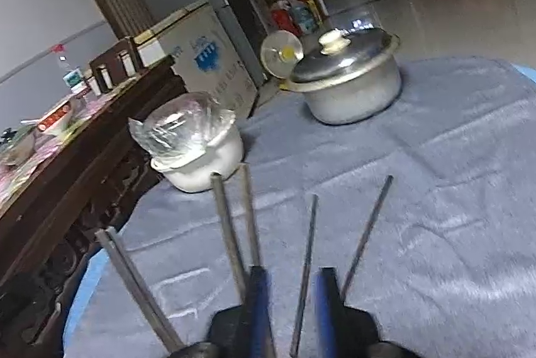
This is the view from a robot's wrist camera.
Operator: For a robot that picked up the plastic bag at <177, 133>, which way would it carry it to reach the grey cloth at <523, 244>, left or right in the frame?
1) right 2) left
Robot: 1
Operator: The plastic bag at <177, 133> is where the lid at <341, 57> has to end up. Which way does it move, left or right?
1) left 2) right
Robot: 1
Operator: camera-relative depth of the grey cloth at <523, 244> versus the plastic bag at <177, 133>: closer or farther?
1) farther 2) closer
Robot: 2
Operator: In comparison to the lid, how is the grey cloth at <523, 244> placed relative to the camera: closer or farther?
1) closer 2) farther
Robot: 1
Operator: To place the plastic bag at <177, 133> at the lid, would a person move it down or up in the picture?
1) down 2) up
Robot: 2
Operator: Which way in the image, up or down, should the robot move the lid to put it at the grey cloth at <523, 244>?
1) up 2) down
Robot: 2
